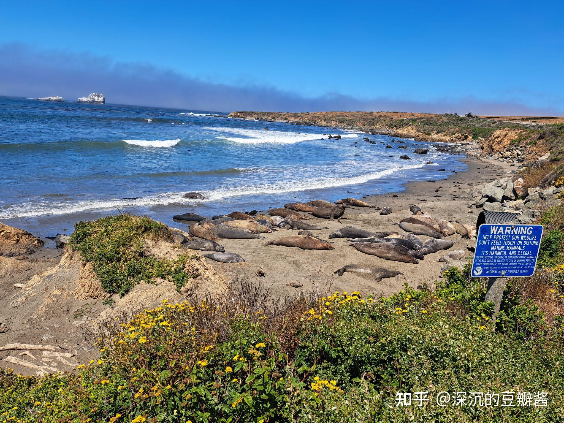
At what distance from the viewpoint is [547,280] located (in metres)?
5.82

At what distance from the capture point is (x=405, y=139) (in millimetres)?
75500

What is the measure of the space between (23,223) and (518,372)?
13795 millimetres

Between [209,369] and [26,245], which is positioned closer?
[209,369]

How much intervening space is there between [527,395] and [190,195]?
15.9m

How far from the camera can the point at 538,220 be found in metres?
10.1

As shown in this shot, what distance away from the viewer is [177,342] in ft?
12.0

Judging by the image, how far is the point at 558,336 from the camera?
4395 millimetres

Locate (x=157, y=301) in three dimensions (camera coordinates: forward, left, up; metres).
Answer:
(6.06, 2.08, -1.50)

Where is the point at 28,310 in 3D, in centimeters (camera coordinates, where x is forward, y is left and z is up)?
(632, 440, -172)

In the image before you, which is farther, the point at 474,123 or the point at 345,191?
the point at 474,123

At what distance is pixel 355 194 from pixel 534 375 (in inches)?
674

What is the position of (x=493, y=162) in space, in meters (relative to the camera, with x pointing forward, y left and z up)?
(36.72, -21.32, 4.93)

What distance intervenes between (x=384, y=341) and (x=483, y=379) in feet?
3.07

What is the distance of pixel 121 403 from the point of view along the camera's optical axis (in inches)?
126

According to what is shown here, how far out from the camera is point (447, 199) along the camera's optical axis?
1942cm

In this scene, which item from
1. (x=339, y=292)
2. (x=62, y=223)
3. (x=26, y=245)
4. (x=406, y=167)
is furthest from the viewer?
(x=406, y=167)

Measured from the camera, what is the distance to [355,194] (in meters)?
20.6

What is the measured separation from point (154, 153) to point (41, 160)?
905cm

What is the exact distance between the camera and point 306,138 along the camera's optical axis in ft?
201

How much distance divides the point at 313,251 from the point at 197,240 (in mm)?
3438

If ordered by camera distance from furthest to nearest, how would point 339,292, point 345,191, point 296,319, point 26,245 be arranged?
point 345,191 → point 26,245 → point 339,292 → point 296,319

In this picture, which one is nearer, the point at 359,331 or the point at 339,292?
the point at 359,331
